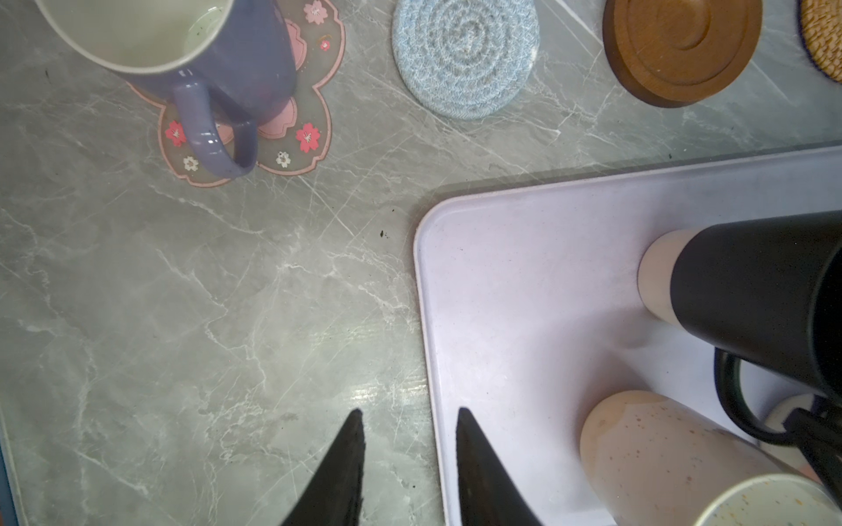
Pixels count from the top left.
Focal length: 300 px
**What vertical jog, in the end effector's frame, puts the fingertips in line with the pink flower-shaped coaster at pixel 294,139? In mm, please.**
up: 64 mm

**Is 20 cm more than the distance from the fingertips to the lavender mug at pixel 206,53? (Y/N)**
Y

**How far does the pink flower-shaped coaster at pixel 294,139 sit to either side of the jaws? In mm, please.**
left: 81 mm

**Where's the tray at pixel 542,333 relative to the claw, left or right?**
right

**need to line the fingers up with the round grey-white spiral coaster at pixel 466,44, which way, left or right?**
right

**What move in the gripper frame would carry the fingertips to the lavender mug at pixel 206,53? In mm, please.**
left: 85 mm; up: 104 mm; forward: 88 mm

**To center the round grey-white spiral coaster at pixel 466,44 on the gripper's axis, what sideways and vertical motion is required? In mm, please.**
right: 42 mm; up: 120 mm

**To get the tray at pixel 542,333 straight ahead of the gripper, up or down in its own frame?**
down

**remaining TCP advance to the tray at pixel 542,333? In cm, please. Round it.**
~12 cm

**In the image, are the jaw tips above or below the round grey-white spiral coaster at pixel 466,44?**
below

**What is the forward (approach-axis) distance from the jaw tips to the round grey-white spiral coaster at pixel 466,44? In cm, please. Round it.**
~19 cm

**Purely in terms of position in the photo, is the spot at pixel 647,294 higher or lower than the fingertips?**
higher

